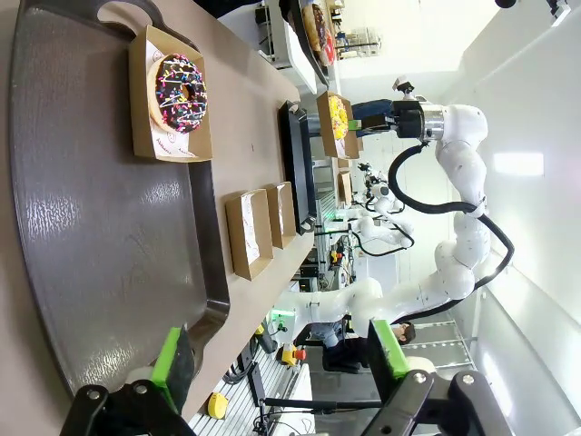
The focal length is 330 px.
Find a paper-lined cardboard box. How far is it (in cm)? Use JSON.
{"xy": [241, 231], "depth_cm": 52.5}
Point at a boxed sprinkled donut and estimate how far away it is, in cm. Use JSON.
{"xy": [170, 108], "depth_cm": 31.9}
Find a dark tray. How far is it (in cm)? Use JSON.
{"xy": [118, 226], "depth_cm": 28.5}
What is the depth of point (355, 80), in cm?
423.6
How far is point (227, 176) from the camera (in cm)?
53.6
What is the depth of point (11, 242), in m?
0.169
